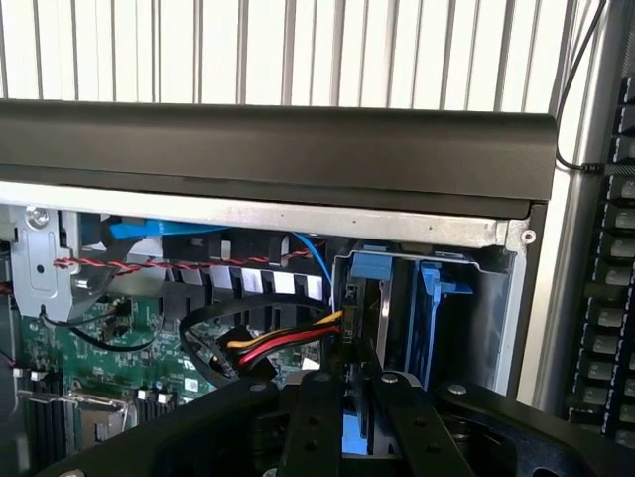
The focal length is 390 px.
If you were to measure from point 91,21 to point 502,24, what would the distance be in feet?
1.14

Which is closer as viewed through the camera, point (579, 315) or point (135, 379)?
point (579, 315)

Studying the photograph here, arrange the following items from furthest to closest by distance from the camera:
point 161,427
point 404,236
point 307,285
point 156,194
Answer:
point 307,285 > point 156,194 > point 404,236 > point 161,427

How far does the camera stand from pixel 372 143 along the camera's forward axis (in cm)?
14.2

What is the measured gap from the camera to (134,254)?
0.855 feet

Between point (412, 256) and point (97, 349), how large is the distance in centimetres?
34.3

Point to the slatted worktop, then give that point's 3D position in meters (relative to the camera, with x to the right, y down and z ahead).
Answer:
(297, 50), at (-0.016, -0.157, 0.316)

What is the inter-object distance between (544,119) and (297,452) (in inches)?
5.19

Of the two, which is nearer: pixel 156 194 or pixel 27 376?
pixel 156 194

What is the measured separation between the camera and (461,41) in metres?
0.29

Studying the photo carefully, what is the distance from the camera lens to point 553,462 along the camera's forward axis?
78 millimetres

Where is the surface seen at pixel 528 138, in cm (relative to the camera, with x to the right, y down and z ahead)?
(7.2, -3.6, 13.3)

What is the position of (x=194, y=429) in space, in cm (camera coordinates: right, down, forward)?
(-2.6, 4.0, 8.2)

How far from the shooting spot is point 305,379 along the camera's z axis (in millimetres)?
108

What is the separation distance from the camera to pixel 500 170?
5.29 inches

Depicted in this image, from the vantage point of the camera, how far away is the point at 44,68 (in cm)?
36.4

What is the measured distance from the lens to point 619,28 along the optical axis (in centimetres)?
26.0

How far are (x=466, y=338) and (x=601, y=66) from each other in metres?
0.22
